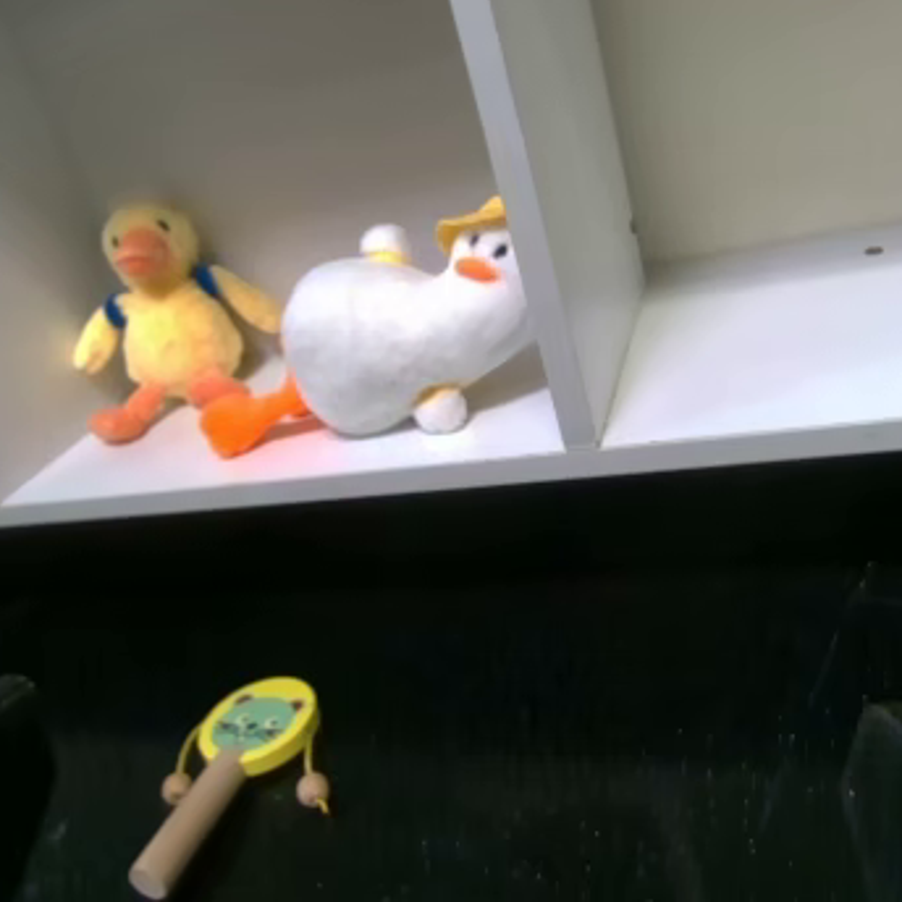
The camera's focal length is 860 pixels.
### From the camera's view, which side of the white goose plush near column 397, row 329 faces away from the yellow duck plush near column 169, row 315, right or left, so a sideways reach there won't hit the yellow duck plush near column 169, row 315?
right

### If a crop box centered on the white goose plush near column 397, row 329 were slid until it was centered on the yellow duck plush near column 169, row 315, would it slide left or right?
left

